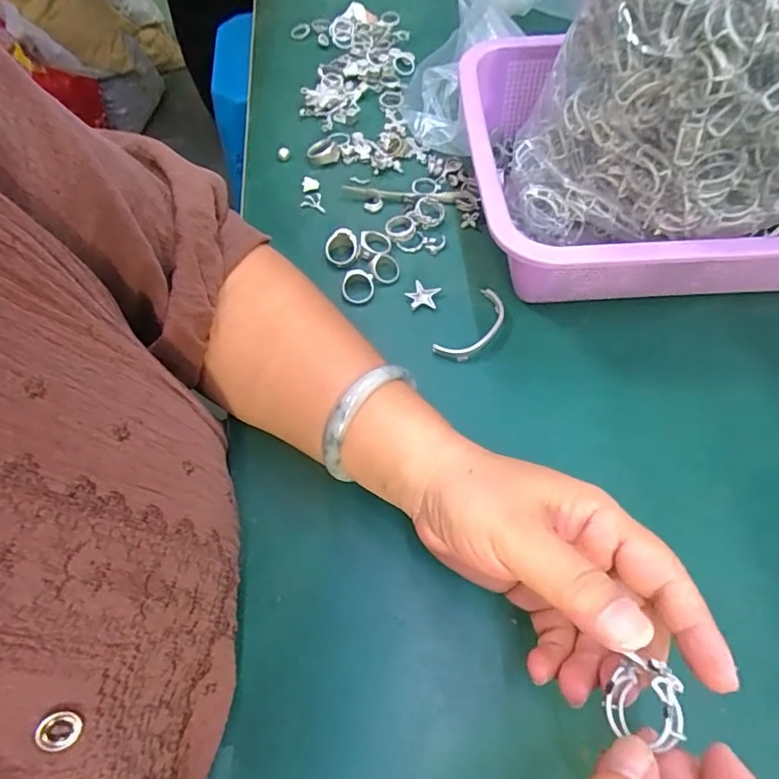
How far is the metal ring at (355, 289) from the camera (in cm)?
37.6
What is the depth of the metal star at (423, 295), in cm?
37.3
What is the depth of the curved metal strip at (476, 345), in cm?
35.7
